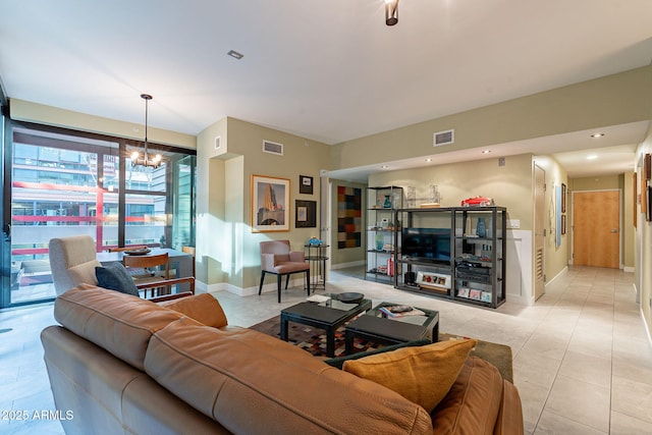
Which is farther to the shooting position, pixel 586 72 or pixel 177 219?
pixel 177 219

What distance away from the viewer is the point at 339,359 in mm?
978

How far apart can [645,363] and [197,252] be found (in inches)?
232

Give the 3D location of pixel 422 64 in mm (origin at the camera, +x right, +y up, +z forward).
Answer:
(960, 1524, 2850)

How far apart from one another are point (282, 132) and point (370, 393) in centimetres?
492

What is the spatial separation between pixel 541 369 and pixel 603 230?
711 centimetres

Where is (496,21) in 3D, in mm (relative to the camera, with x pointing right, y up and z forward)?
(1328, 1523, 2225)

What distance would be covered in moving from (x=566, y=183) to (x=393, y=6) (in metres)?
8.29

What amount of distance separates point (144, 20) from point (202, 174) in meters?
3.00

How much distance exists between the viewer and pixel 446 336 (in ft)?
9.80

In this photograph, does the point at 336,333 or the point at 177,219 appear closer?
the point at 336,333

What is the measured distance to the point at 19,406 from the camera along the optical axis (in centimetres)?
190

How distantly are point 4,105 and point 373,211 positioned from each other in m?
5.95

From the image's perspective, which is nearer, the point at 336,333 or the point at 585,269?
the point at 336,333

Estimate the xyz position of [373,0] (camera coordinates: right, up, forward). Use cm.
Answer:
(33, 153, 202)

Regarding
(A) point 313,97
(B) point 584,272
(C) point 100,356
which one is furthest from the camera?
(B) point 584,272

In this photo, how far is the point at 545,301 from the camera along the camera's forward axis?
4.38 m

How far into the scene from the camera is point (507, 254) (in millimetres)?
4387

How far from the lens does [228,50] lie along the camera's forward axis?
8.69 feet

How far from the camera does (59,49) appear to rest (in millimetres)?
2656

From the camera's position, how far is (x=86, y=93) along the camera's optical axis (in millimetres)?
3570

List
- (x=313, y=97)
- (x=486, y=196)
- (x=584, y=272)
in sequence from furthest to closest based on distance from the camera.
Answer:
(x=584, y=272)
(x=486, y=196)
(x=313, y=97)

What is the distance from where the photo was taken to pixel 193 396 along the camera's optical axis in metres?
0.72
